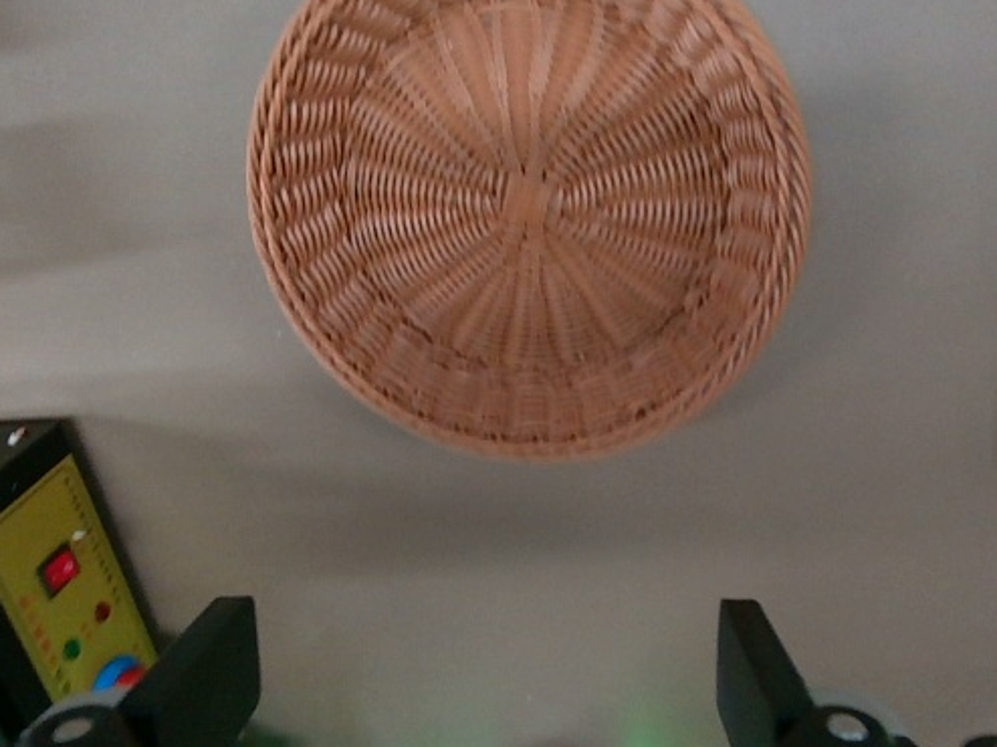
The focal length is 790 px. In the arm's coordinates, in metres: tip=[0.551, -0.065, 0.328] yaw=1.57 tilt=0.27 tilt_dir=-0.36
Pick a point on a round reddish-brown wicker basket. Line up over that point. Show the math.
Round reddish-brown wicker basket: pixel (531, 192)
Where the gripper would land: (578, 229)
Offset right in the picture ≈ -0.027 m
Offset up in the picture ≈ 0.022 m
Picture right, in the arm's axes = (cos(yaw), sin(yaw)) = (cos(1.57), sin(1.57)) = (0.001, 1.000)
Picture up, in the arm's axes = (-sin(yaw), cos(yaw)) = (-1.000, 0.001)
Move = offset right × picture right + offset up × picture up = -0.027 × (0.001, 1.000) + 0.022 × (-1.000, 0.001) = (-0.022, -0.027) m
New position = tip + move = (0.551, -0.065) + (-0.022, -0.027) = (0.529, -0.092) m
Distance to move = √((-0.022)² + (-0.027)²) = 0.035 m
Lined up already (within 0.02 m)? 0.035 ≥ 0.02, so no
